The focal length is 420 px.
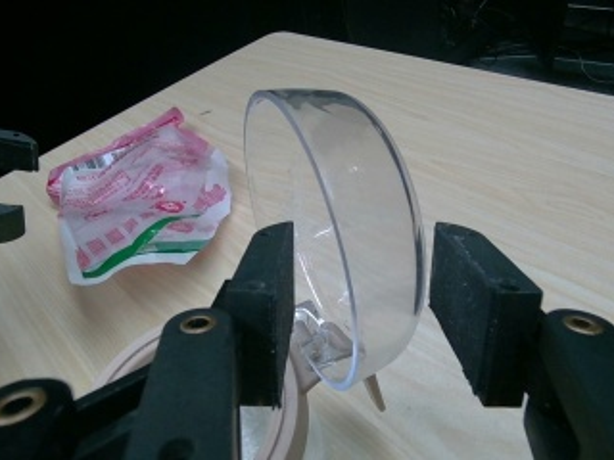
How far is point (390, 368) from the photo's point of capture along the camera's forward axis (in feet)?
0.76

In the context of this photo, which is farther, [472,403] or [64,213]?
[64,213]

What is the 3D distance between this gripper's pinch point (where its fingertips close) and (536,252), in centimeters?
20.9

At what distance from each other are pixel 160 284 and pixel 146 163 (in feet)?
0.36

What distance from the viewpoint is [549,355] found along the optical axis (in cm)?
6.4

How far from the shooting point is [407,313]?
0.09m

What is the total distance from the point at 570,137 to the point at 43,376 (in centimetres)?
43.7

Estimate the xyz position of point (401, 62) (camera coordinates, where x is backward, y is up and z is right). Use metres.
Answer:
(-0.495, 0.202, 0.115)

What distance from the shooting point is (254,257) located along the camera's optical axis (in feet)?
0.28

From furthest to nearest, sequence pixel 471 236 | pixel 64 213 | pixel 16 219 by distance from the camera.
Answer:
1. pixel 64 213
2. pixel 16 219
3. pixel 471 236

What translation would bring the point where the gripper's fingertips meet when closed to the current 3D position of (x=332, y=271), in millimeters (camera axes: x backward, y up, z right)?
(-25, -7, -6)

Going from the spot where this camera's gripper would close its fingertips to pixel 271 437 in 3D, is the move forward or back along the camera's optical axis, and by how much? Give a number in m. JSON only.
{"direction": "forward", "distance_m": 0.019}

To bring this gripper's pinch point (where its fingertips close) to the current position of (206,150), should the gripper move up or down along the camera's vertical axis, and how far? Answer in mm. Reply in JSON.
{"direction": "up", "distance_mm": 79}

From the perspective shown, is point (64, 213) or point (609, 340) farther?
point (64, 213)

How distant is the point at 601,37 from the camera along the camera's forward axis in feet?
5.43

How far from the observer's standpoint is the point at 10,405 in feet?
0.19

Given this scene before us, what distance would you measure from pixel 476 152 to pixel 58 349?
1.152 feet

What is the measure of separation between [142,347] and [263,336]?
0.366 feet

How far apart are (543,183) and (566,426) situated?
29.3cm

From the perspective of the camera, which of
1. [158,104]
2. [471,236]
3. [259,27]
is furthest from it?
[259,27]

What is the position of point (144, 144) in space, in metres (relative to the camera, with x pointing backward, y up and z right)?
(-0.387, 0.078, -0.147)

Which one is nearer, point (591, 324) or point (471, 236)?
point (591, 324)

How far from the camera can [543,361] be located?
0.07m

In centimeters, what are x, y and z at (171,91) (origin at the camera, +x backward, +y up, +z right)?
(-55.1, 18.1, -17.5)

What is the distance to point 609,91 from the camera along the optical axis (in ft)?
4.62

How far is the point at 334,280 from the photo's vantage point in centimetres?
13.5

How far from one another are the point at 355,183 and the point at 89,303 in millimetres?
290
